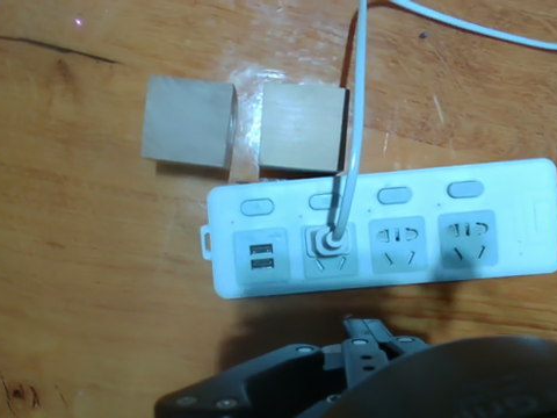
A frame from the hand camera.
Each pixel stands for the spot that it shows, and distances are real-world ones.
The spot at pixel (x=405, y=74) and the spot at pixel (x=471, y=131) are 2.3 in apart.
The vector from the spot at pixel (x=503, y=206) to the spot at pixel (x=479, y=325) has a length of 3.4 in.
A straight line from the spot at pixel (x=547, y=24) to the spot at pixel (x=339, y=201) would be 7.4 in long.
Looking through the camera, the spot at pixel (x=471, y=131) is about 13.8 in away.
